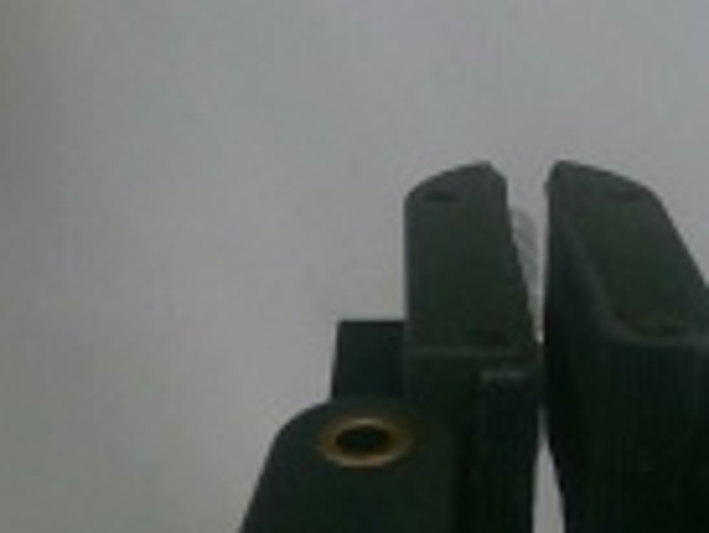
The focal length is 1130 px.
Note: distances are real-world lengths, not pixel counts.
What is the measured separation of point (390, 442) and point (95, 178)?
0.149 m

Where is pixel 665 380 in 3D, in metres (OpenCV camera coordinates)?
(0.020, 0.007, 0.073)

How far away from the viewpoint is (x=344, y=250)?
7.74 inches

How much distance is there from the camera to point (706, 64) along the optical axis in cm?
21.5

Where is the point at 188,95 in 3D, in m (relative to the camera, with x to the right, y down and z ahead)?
(-0.032, -0.033, 0.218)

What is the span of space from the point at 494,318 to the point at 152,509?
0.108 metres

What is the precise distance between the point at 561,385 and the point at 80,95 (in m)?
0.157

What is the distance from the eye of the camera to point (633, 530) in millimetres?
76

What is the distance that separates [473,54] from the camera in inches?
8.66

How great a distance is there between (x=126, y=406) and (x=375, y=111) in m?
0.072

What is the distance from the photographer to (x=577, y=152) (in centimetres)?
20.6

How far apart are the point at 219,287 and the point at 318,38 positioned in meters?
0.060

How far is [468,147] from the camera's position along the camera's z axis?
207 millimetres

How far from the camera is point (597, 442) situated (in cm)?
7.6

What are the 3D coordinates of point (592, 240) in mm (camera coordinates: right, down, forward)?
(18, -2, 84)

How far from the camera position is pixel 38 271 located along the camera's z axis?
198mm

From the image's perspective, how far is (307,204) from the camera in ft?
0.665
